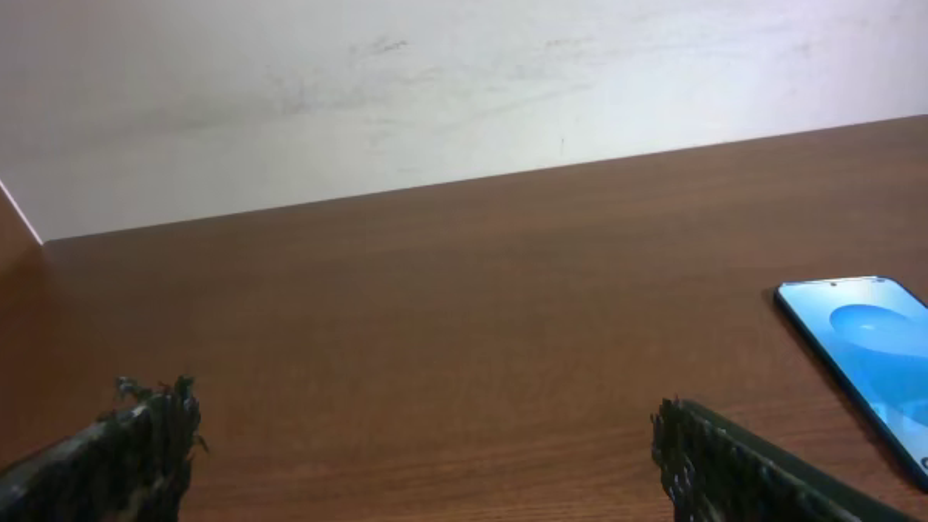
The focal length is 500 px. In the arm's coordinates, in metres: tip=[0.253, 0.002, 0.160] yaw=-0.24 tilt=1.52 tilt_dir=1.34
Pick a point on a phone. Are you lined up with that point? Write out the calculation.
Phone: pixel (857, 315)
Where the gripper would land if lowered vertically: below the image
Error right in the image ≈ 0.249 m
Error up in the image ≈ 0.192 m
Image right, in the arm's axes = (cos(yaw), sin(yaw)) = (cos(-0.24), sin(-0.24)) = (0.971, -0.238)
Image up, in the arm's axes = (-sin(yaw), cos(yaw)) = (0.238, 0.971)
Move = error right · image right + error up · image up = 0.249 · (0.971, -0.238) + 0.192 · (0.238, 0.971) = (0.287, 0.127) m
Goal = tip + move = (0.253, 0.002) + (0.287, 0.127) = (0.540, 0.129) m
Length of the move = √(0.287² + 0.127²) = 0.314 m
Lined up (within 0.02 m)? 0.314 ≥ 0.02, so no
